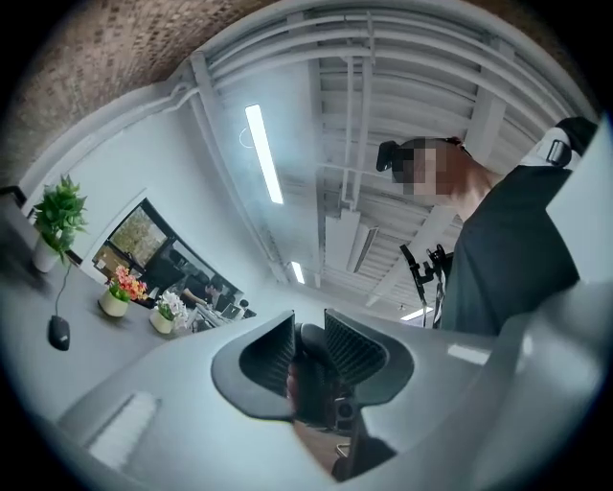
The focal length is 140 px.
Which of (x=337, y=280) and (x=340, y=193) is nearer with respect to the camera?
(x=340, y=193)

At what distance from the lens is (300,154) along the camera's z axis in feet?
6.142

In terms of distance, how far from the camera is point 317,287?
478.7cm

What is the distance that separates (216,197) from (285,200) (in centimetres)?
138.4

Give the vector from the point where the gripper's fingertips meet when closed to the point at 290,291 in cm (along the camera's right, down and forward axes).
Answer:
(-61.4, 160.1, 477.3)

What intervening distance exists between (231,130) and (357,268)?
3490 mm

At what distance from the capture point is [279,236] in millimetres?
3814

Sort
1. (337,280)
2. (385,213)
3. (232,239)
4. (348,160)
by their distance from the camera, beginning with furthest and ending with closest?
(337,280), (232,239), (385,213), (348,160)

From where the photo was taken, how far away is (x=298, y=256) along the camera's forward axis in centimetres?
424.4

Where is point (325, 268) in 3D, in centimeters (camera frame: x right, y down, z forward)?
(49.5, 73.8, 414.5)

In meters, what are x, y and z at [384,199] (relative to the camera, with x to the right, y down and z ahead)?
(1.081, -0.618, 1.870)

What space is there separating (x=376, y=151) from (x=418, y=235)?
1419 mm

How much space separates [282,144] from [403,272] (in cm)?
307.6

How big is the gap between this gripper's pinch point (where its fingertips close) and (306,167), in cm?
187.4

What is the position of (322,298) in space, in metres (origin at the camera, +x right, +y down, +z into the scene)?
(0.473, 1.844, 4.650)

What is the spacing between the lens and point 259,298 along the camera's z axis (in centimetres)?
476.6

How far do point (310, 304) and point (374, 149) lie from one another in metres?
4.477

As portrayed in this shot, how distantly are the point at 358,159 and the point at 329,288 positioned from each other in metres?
4.129

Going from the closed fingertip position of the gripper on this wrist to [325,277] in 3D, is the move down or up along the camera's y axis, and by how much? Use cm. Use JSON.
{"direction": "down", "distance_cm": 106.0}

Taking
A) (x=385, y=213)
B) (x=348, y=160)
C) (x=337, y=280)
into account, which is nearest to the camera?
(x=348, y=160)

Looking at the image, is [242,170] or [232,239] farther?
[232,239]

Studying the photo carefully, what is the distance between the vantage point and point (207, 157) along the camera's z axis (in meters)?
2.021

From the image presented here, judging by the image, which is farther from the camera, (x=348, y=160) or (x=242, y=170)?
(x=242, y=170)

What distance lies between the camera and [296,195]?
248.3 centimetres

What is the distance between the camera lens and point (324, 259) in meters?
3.469

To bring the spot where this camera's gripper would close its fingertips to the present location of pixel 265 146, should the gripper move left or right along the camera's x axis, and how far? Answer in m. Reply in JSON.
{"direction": "left", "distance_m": 0.452}

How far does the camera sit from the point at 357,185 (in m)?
1.581
